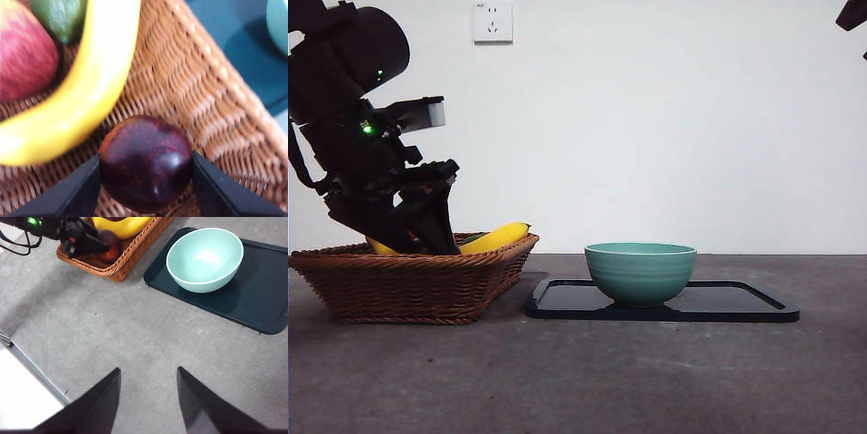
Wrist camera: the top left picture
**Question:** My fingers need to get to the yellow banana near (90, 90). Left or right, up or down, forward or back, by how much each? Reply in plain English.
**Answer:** 4.0 cm left, 3.3 cm up and 3.2 cm forward, relative to the hand.

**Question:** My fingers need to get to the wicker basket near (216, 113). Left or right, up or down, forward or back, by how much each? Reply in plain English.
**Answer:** 4.9 cm right, 1.5 cm up and 3.4 cm forward, relative to the hand.

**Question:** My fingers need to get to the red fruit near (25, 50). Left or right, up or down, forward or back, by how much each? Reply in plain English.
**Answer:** 8.0 cm left, 6.0 cm up and 3.2 cm forward, relative to the hand.

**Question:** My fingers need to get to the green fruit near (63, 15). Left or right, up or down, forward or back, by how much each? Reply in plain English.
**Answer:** 6.6 cm left, 8.3 cm up and 7.0 cm forward, relative to the hand.

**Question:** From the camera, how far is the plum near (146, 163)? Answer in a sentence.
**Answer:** That's 10.1 cm.

